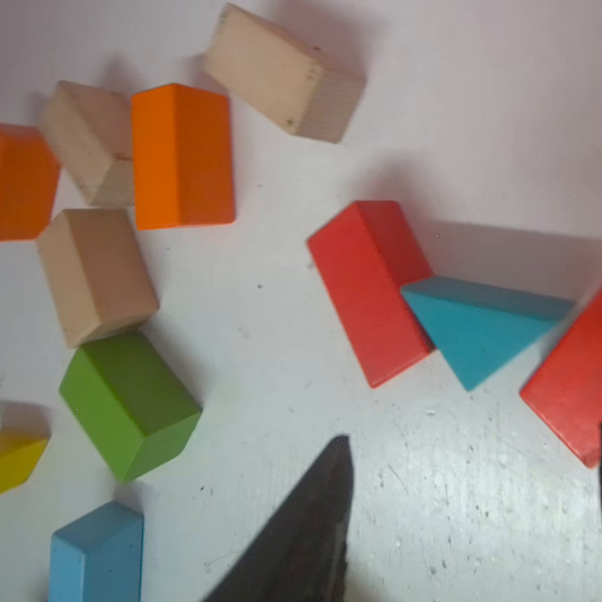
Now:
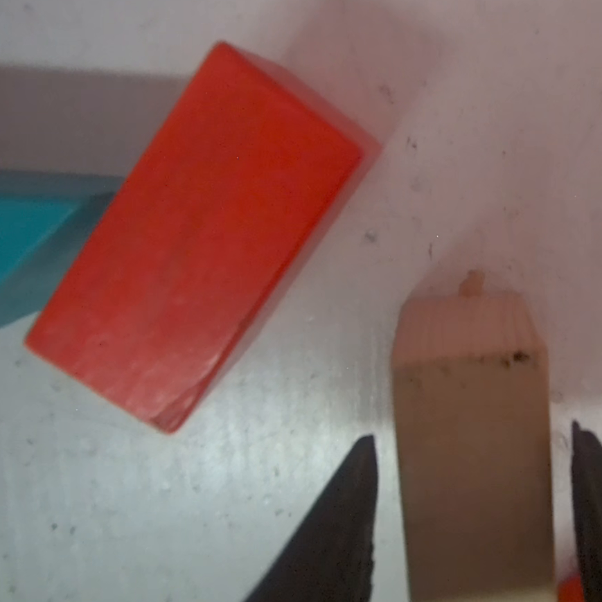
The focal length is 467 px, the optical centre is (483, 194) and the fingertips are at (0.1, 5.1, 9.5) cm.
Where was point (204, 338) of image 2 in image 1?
out of view
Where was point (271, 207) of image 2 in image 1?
out of view
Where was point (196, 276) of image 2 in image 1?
out of view
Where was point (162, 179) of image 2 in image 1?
out of view
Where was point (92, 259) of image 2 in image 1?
[561, 354]
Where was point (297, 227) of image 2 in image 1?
out of view
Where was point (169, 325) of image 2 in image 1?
[599, 401]
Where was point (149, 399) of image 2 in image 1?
[582, 443]
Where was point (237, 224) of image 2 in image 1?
out of view
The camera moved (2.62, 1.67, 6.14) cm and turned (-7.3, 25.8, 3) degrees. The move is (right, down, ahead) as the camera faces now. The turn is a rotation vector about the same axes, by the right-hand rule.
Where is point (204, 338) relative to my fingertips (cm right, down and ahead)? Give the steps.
Same point in image 1: out of view, so can't triangulate
Depth by eye: about 8.1 cm
Right of the camera: about -4.8 cm
Down from the camera: about 2.3 cm
Offset = (right, down, depth) - fingertips = (-4.8, 2.3, 8.1) - (0.1, 5.1, 9.5) = (-4.9, -2.8, -1.4) cm
Would closing now pinch that exact spot? no
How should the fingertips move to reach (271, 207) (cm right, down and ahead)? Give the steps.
Same point in image 1: out of view, so can't triangulate
Depth by eye: about 7.8 cm
Right of the camera = (x - centre x) * depth / focal length = (271 - 483) * 7.8 / 467 = -3.5 cm
Down from the camera = (y - centre y) * depth / focal length = (207 - 194) * 7.8 / 467 = 0.2 cm
Offset = (right, down, depth) - fingertips = (-3.5, 0.2, 7.8) - (0.1, 5.1, 9.5) = (-3.6, -4.9, -1.7) cm
Would closing now pinch that exact spot? no
